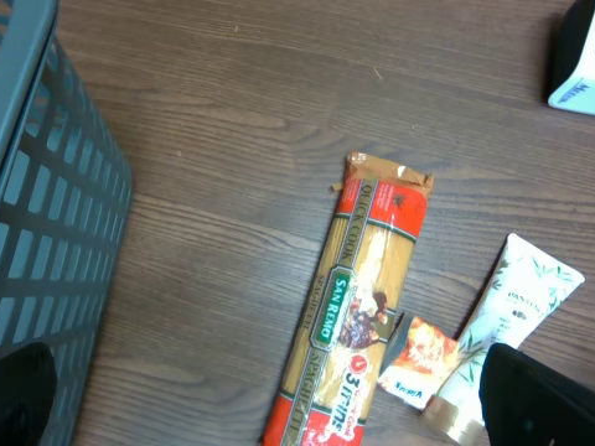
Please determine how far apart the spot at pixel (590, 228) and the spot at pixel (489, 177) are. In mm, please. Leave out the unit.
119
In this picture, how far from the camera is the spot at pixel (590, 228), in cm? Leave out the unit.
45.5
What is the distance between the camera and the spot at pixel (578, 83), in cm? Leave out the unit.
43.2
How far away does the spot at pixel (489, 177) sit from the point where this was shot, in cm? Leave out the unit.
45.5
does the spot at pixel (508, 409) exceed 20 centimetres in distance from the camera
No.
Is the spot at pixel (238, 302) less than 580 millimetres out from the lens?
Yes.
